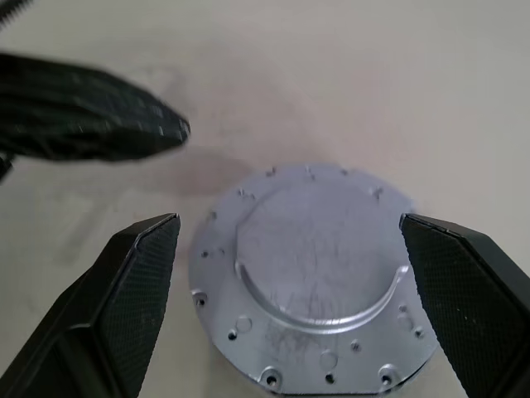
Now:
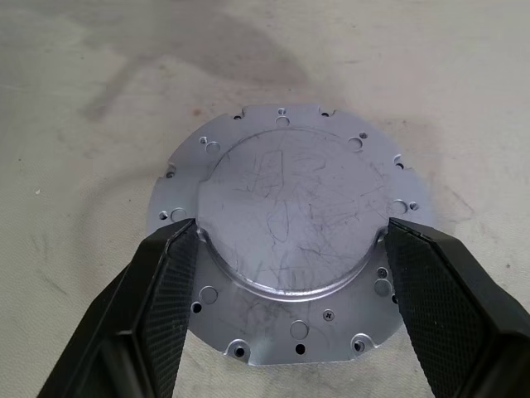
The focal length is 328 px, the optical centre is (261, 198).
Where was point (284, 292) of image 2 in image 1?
moved
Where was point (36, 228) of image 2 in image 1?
out of view
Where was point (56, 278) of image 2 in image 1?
out of view
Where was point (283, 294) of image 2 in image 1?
moved
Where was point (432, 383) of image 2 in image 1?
on the gripper
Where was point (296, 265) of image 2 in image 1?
moved
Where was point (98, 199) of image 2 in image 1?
hidden
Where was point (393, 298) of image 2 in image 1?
on the gripper
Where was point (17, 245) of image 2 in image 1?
out of view
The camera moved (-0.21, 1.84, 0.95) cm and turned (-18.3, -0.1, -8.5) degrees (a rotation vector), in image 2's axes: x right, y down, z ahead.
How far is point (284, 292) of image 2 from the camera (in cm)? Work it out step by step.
In image 1: it moved, so can't triangulate
Estimated depth: about 9.0 cm
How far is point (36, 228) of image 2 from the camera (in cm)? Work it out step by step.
In image 1: out of view, so can't triangulate
Estimated depth: about 12.9 cm
